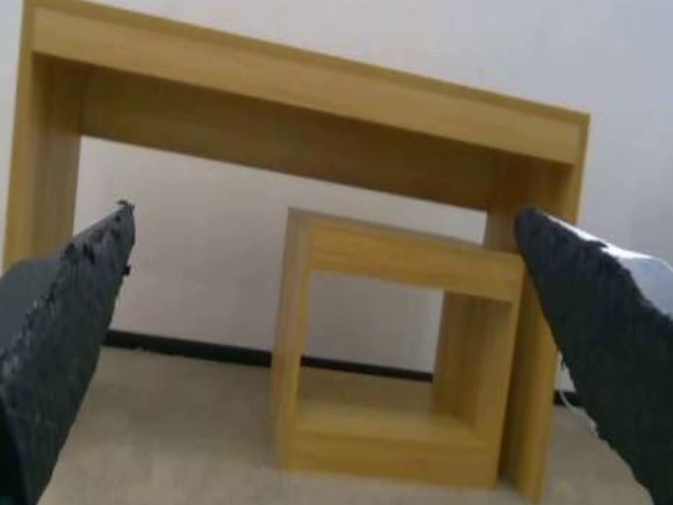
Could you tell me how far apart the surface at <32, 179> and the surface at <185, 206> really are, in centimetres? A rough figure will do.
about 64 cm
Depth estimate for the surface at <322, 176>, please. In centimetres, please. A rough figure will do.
about 143 cm
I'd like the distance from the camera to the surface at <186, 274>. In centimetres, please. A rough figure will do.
about 161 cm
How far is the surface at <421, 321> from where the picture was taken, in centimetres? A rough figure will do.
about 180 cm
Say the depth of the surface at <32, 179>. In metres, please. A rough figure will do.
about 0.97 m
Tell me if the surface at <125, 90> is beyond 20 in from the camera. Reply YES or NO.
YES
